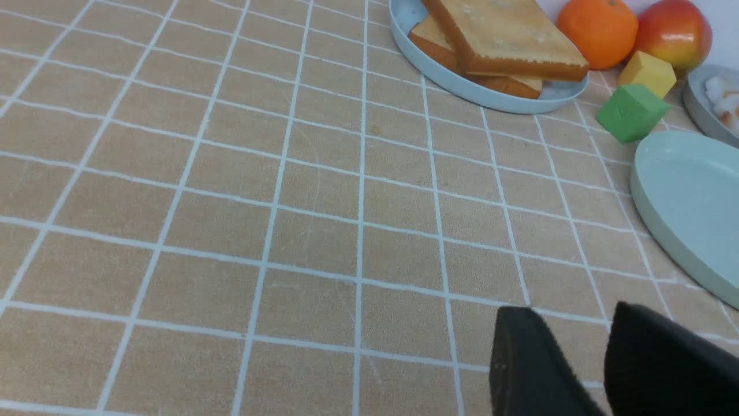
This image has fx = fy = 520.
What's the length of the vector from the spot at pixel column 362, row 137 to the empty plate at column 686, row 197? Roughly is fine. 26 centimeters
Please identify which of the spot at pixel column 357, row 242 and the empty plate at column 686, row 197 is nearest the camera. the spot at pixel column 357, row 242
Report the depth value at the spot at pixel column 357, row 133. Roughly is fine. 34 centimeters
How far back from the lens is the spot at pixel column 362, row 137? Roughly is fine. 34 centimeters
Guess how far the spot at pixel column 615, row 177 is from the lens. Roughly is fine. 40 centimeters
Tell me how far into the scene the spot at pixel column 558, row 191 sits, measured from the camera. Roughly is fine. 36 centimeters
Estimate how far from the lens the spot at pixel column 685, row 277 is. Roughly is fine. 34 centimeters
